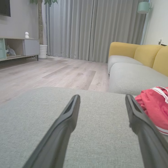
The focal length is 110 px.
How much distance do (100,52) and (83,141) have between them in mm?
3640

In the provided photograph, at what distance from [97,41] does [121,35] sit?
2.440 feet

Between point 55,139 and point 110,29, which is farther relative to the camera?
point 110,29

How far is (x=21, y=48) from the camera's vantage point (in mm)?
2464

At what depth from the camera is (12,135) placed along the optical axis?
0.251m

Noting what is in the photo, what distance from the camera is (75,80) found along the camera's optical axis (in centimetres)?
177.9

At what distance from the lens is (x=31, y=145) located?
22.6cm

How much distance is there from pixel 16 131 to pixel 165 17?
106.65 inches

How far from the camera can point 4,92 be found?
1.270 meters

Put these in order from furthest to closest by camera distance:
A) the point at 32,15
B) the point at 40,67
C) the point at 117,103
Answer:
the point at 32,15, the point at 40,67, the point at 117,103

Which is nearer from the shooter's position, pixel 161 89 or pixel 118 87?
pixel 161 89

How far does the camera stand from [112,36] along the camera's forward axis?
11.264 ft

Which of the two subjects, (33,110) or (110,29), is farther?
(110,29)

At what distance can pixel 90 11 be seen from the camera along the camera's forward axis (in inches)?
132.47

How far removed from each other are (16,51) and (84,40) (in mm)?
1909

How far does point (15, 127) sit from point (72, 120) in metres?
0.252

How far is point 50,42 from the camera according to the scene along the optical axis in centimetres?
386.0

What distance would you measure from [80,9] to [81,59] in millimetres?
1422

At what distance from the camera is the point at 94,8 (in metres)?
3.324

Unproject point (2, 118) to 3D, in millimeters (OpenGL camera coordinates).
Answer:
(-202, -88, -309)

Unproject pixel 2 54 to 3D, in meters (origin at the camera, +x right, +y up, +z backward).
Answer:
(-1.276, 0.465, -1.991)

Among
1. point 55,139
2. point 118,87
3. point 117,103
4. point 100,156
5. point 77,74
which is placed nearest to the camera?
point 55,139

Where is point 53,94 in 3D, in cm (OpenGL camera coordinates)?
(-11.3, -3.9, -45.0)
